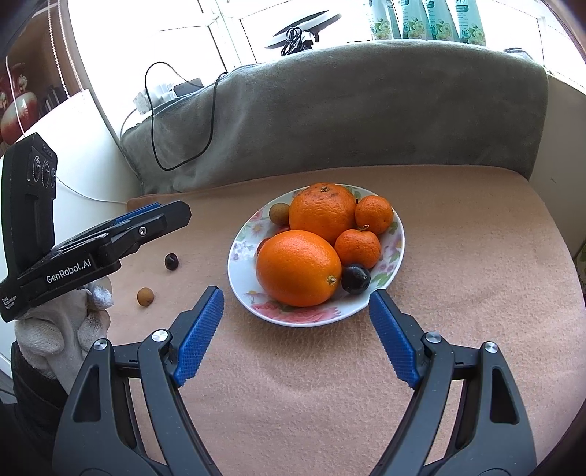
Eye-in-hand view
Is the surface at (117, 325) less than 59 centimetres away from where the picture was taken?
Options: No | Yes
Yes
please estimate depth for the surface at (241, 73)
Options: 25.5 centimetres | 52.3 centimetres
25.5 centimetres
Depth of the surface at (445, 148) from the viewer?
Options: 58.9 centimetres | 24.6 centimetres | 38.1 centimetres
24.6 centimetres
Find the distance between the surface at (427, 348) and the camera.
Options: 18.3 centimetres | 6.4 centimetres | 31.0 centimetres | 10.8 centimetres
6.4 centimetres
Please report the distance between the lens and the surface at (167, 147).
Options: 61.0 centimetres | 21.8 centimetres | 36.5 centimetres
36.5 centimetres
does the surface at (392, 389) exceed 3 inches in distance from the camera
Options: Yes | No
Yes
